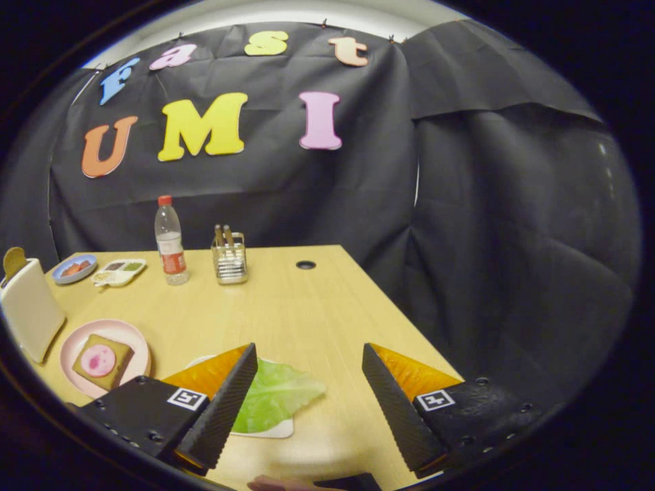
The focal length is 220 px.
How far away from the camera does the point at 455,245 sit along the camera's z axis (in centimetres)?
68.1

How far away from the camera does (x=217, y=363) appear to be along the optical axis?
101 mm

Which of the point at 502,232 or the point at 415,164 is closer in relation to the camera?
the point at 502,232

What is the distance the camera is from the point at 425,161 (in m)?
0.77

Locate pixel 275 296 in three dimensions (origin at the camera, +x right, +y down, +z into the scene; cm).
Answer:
(-10.4, 11.8, 42.7)

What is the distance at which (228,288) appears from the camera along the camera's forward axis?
434mm

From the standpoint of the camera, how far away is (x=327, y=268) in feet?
1.85

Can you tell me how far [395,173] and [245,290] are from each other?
762 mm

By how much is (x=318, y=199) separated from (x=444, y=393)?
0.85 metres

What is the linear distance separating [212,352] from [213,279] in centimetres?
24.9

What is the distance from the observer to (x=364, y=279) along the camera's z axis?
51.8 centimetres

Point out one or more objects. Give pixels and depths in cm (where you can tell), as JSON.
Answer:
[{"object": "water bottle", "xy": [171, 241]}, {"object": "square bread slice", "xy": [102, 361]}, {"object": "white toaster", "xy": [29, 310]}, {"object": "leafy greens", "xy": [276, 395], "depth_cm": 18.3}, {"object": "wooden bench", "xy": [286, 307], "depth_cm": 39.5}, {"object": "wire holder", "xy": [230, 258]}]

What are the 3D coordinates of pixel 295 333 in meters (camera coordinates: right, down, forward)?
(-0.051, 0.162, 0.327)

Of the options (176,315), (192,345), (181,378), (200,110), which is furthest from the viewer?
(200,110)

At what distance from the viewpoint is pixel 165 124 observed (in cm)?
55.5

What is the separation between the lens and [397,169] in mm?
836

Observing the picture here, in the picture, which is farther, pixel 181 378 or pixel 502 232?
pixel 502 232

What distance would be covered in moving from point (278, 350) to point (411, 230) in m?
0.80
